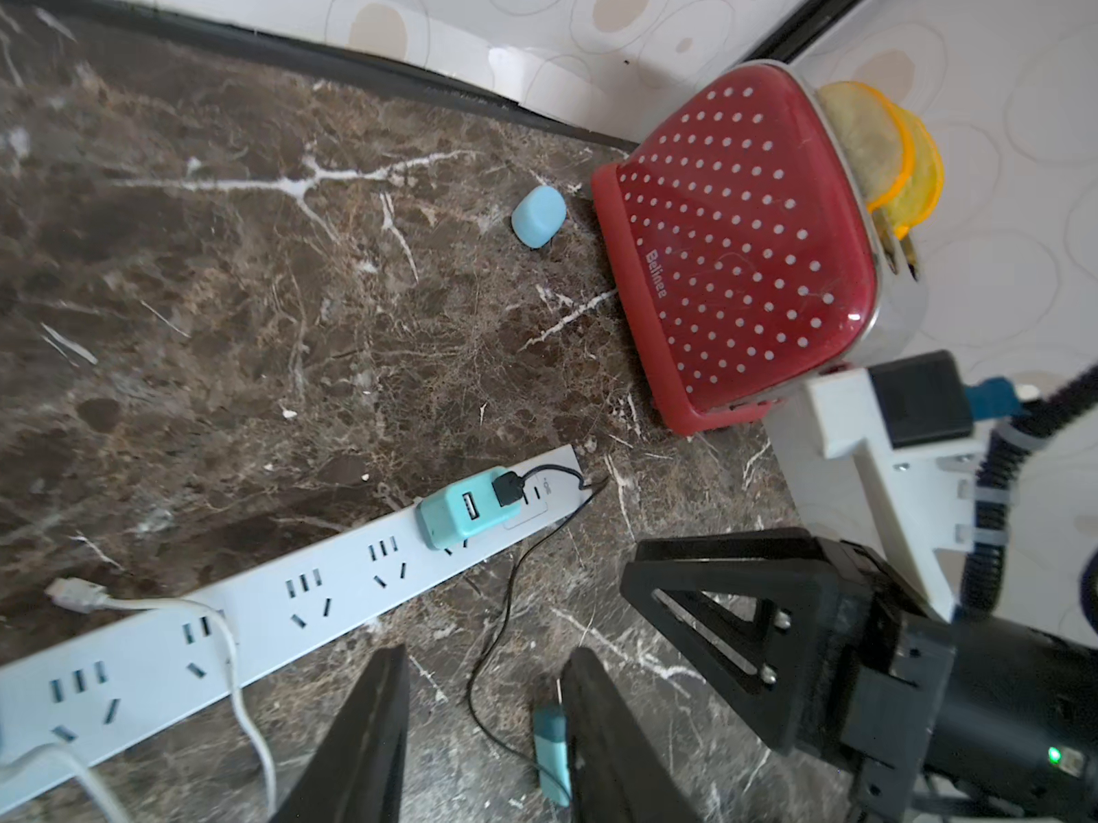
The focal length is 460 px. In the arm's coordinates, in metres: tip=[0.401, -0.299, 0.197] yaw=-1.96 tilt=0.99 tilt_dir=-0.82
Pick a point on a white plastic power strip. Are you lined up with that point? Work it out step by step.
White plastic power strip: pixel (123, 681)
Where the gripper would land if lowered straight down: (306, 640)
Gap right in the image ~ -0.066 m
Gap up in the image ~ -0.012 m
Image right, in the arm's axes = (cos(yaw), sin(yaw)) = (cos(-1.96), sin(-1.96)) = (-0.379, -0.925)
Image up, in the arm's axes = (-sin(yaw), cos(yaw)) = (0.925, -0.379)
Move = gap right * image right + gap up * image up = -0.066 * (-0.379, -0.925) + (-0.012) * (0.925, -0.379) = (0.014, 0.066) m
Goal = tip + move = (0.401, -0.299) + (0.014, 0.066) = (0.415, -0.233) m
Distance to move = sqrt(0.014**2 + 0.066**2) = 0.067 m
Lined up (within 0.02 m)? 0.067 >= 0.02, so no
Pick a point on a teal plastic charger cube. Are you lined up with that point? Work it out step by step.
Teal plastic charger cube: pixel (539, 212)
Where the gripper would land if lowered straight down: (306, 640)
Gap right in the image ~ 0.152 m
Gap up in the image ~ 0.316 m
Image right, in the arm's axes = (cos(yaw), sin(yaw)) = (cos(-1.96), sin(-1.96)) = (-0.379, -0.925)
Image up, in the arm's axes = (-sin(yaw), cos(yaw)) = (0.925, -0.379)
Move = gap right * image right + gap up * image up = 0.152 * (-0.379, -0.925) + 0.316 * (0.925, -0.379) = (0.235, -0.260) m
Goal = tip + move = (0.401, -0.299) + (0.235, -0.260) = (0.636, -0.559) m
Distance to move = sqrt(0.235**2 + (-0.260)**2) = 0.350 m
Lined up (within 0.02 m)? 0.350 >= 0.02, so no
